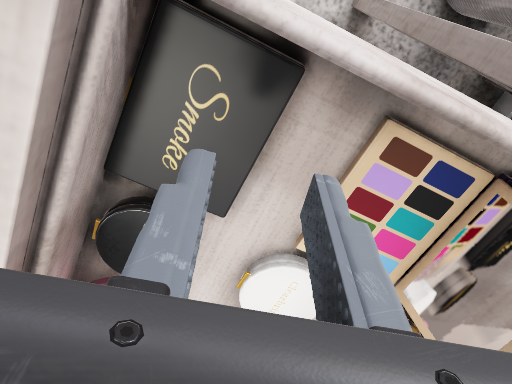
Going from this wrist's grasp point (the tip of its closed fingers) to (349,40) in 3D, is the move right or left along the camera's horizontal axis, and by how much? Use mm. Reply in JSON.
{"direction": "right", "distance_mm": 36}

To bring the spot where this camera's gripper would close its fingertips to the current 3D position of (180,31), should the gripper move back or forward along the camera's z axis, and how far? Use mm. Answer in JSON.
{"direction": "forward", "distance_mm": 42}

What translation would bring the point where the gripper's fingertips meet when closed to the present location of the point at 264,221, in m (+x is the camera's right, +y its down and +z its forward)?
(0.004, 0.023, 0.115)

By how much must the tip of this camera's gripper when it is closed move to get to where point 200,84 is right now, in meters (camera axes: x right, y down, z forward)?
(-0.031, -0.054, 0.056)

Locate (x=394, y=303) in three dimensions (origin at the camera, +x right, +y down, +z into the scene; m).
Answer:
(0.033, 0.027, 0.095)

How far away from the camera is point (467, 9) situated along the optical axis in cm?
70.6

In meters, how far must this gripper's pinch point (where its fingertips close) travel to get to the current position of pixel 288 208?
0.112

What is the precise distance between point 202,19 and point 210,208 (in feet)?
0.359

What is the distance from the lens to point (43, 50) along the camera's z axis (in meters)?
0.117

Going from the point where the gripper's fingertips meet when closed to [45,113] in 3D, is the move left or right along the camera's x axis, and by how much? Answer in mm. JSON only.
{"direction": "left", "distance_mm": 73}

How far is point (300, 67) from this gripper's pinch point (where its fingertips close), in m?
0.083

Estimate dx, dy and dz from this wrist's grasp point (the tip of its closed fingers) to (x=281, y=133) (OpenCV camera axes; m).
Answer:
(0.014, -0.032, 0.083)

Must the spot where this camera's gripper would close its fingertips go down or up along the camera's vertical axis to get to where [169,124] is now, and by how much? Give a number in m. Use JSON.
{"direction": "up", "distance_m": 0.035}

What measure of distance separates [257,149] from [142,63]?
0.076 meters

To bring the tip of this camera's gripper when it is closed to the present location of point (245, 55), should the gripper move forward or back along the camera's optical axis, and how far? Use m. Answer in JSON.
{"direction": "forward", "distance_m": 0.048}

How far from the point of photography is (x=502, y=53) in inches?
11.87

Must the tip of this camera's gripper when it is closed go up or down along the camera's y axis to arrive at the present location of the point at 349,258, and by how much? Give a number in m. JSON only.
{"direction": "down", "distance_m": 0.021}

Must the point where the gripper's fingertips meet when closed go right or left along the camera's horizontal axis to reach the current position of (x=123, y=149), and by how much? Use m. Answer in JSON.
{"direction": "left", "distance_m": 0.078}

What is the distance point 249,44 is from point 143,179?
0.330ft

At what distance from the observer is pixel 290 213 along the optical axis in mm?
265
